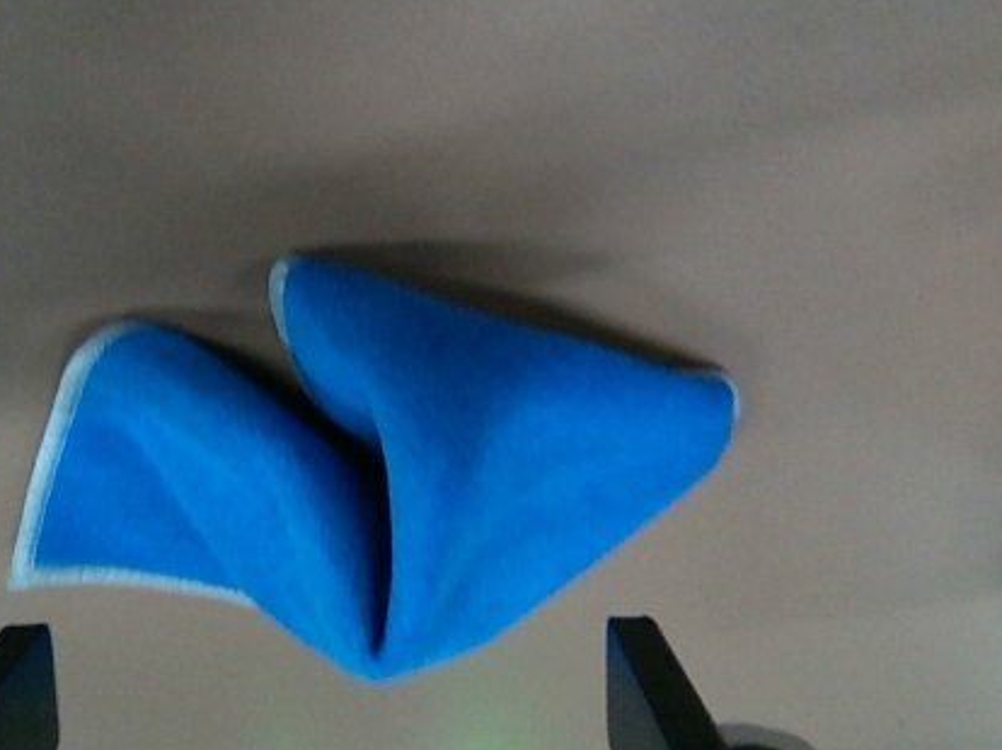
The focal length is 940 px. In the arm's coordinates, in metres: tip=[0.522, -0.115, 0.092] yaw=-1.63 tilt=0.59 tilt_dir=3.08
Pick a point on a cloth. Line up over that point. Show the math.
Cloth: at (393, 470)
Where the gripper would land: (348, 341)
Offset right in the picture ≈ 0.010 m
Offset up in the picture ≈ -0.019 m
Picture right, in the arm's axes = (cos(yaw), sin(yaw)) = (cos(-1.63), sin(-1.63)) = (-0.059, -0.998)
Picture up, in the arm's axes = (-sin(yaw), cos(yaw)) = (0.998, -0.059)
Move = offset right · picture right + offset up · picture up = 0.010 · (-0.059, -0.998) + (-0.019) · (0.998, -0.059) = (-0.020, -0.009) m
New position = tip + move = (0.522, -0.115) + (-0.020, -0.009) = (0.502, -0.124) m
Distance to move = √((-0.020)² + (-0.009)²) = 0.022 m
Lined up already (within 0.02 m)? 0.022 ≥ 0.02, so no
